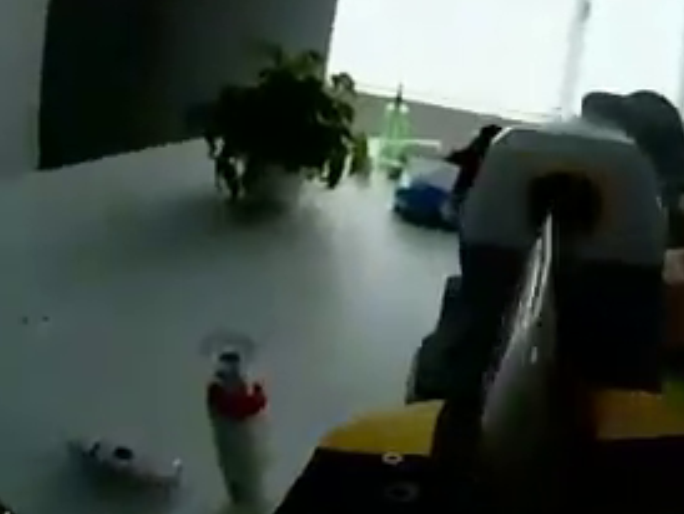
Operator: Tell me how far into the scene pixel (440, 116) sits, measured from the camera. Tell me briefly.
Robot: From where the picture was taken, pixel (440, 116) is about 2.41m away.
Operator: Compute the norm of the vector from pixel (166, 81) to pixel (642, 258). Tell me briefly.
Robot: distance from pixel (166, 81) to pixel (642, 258) is roughly 3.22m
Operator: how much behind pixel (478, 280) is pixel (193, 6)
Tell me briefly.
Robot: Pixel (193, 6) is farther from the camera than pixel (478, 280) by 2.57m.
